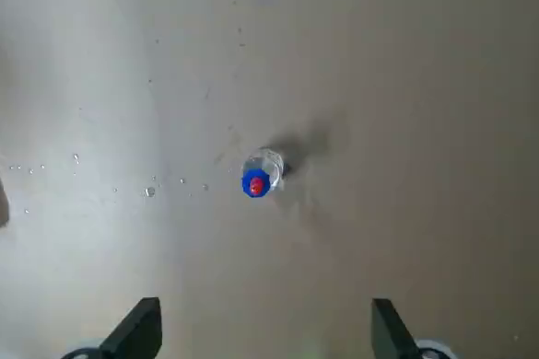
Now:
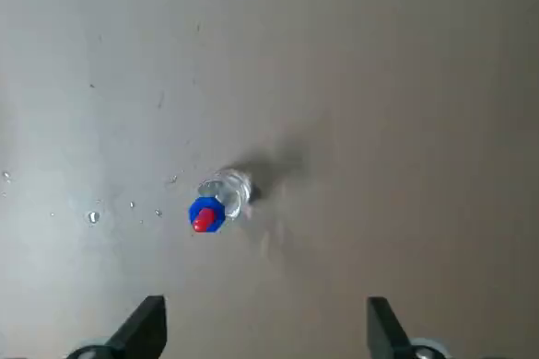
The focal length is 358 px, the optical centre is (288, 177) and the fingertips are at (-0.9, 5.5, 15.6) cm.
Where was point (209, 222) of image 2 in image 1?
[260, 188]
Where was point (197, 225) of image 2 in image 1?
[253, 189]
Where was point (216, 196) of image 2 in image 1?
[262, 168]
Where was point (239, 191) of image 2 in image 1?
[277, 165]
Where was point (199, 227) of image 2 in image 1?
[254, 191]
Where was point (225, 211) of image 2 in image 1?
[269, 180]
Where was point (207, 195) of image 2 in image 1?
[255, 167]
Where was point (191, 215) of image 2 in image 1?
[244, 183]
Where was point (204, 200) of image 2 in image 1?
[254, 171]
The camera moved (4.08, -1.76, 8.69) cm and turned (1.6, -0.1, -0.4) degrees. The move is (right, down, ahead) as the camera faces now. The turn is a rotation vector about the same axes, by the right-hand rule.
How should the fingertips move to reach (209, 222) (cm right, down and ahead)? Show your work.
In image 1: (260, 188)
Lens distortion: small
With the camera's turn undone = (260, 188) rotated by (-1.6, 0.1, 0.4) degrees = (260, 198)
Disparity in x = 260 - 209 = 51 px
Pixels from centre = 260 - 288 = -28 px
Depth = (focal length * move right - pixels from centre * move ahead) / disparity = (358 * 4.08 - (-28) * 8.69) / 51 = (1460.64 - (-243.32)) / 51 = 1703.96 / 51 = 33.4 cm
Right of the camera = (x - centre x) * depth / focal length = (209 - 288) * 33.4 / 358 = -7.4 cm
Down from the camera = (y - centre y) * depth / focal length = (222 - 177) * 33.4 / 358 = 4.2 cm
Offset = (right, down, depth) - fingertips = (-7.4, 4.2, 33.4) - (-0.9, 5.5, 15.6) = (-6.5, -1.3, 17.8) cm
Would the fingertips close on that exact spot? no
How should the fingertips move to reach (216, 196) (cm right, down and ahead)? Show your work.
In image 1: (262, 168)
Lens distortion: small
With the camera's turn undone = (262, 168) rotated by (-1.6, 0.1, 0.4) degrees = (263, 178)
Disparity in x = 263 - 216 = 47 px
Pixels from centre = 263 - 288 = -25 px
Depth = (focal length * move right - pixels from centre * move ahead) / disparity = (358 * 4.08 - (-25) * 8.69) / 47 = (1460.64 - (-217.25)) / 47 = 1677.89 / 47 = 35.7 cm
Right of the camera = (x - centre x) * depth / focal length = (216 - 288) * 35.7 / 358 = -7.2 cm
Down from the camera = (y - centre y) * depth / focal length = (196 - 177) * 35.7 / 358 = 1.9 cm
Offset = (right, down, depth) - fingertips = (-7.2, 1.9, 35.7) - (-0.9, 5.5, 15.6) = (-6.3, -3.6, 20.1) cm
Would the fingertips close on that exact spot? no
